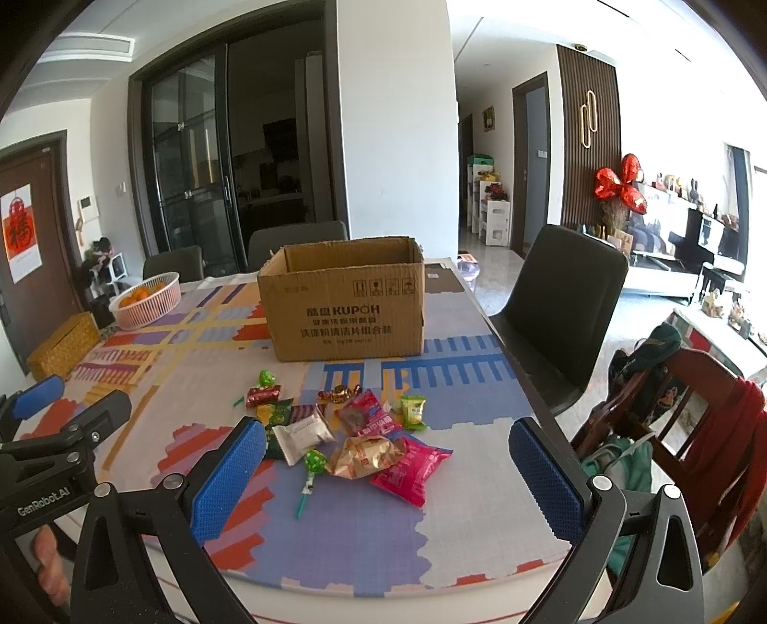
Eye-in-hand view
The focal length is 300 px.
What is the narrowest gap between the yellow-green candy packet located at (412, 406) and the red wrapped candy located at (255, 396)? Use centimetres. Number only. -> 16.3
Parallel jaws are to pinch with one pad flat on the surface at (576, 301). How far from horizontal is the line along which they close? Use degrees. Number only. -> 17
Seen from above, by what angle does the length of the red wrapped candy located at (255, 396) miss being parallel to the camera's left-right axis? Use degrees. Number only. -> 15
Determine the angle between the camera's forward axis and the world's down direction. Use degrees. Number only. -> 63
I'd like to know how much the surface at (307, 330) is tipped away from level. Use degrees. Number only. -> 86
